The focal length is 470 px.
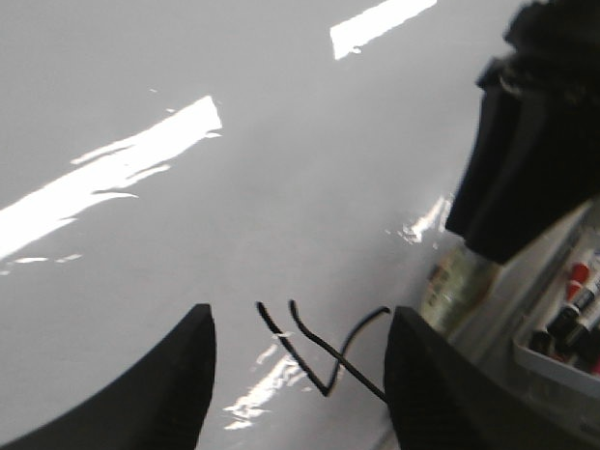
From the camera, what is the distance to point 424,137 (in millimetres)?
336

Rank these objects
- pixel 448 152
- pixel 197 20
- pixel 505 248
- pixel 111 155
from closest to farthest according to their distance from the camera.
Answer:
pixel 505 248 < pixel 111 155 < pixel 197 20 < pixel 448 152

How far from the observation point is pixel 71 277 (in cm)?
22.3

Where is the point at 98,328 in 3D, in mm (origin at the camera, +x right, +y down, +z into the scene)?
(-91, 47, 219)

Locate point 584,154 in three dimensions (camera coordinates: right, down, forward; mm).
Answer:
(107, -26, 180)

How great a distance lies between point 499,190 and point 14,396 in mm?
216

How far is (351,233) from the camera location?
0.287 metres

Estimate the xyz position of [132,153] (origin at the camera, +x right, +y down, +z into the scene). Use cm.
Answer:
(-9.0, -3.9, 25.5)

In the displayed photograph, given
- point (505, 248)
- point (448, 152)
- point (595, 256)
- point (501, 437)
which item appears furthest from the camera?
point (595, 256)

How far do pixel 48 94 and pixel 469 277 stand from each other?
0.751 feet

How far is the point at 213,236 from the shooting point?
0.255 metres

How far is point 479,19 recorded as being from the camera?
417mm

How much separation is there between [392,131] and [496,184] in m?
0.133

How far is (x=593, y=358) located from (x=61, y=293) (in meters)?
0.436

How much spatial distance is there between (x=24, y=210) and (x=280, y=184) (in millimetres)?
131

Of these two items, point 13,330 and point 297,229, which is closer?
point 13,330

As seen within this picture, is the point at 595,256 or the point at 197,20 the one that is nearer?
the point at 197,20

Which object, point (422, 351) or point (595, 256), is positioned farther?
point (595, 256)

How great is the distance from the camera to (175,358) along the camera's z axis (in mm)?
86

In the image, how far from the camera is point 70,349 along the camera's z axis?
21.2cm

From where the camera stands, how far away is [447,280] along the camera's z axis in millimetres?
216

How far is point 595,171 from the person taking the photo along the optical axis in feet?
0.592

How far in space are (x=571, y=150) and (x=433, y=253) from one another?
5.12 inches
